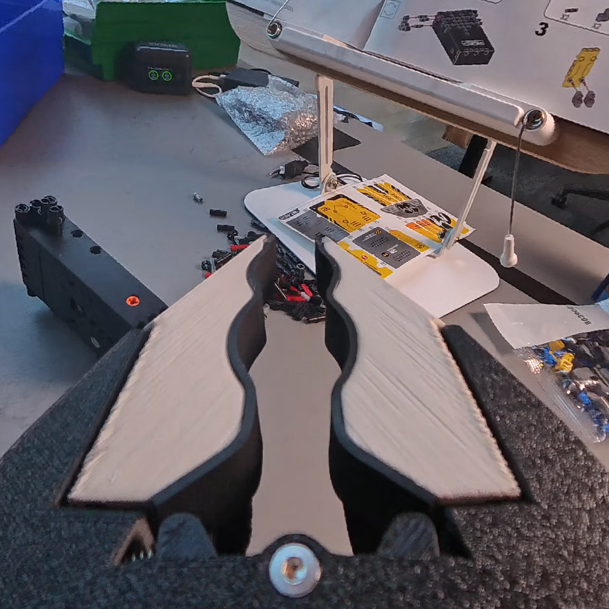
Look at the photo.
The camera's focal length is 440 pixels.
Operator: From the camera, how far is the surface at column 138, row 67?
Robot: Around 23.0 inches.
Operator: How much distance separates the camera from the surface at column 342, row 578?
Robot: Around 2.1 inches.
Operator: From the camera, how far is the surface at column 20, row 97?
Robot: Around 18.3 inches.
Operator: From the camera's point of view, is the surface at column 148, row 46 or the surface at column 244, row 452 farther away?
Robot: The surface at column 148, row 46.
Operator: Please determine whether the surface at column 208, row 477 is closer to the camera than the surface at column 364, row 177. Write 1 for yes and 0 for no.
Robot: 1
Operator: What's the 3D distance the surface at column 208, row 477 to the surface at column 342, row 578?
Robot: Around 1.0 inches.
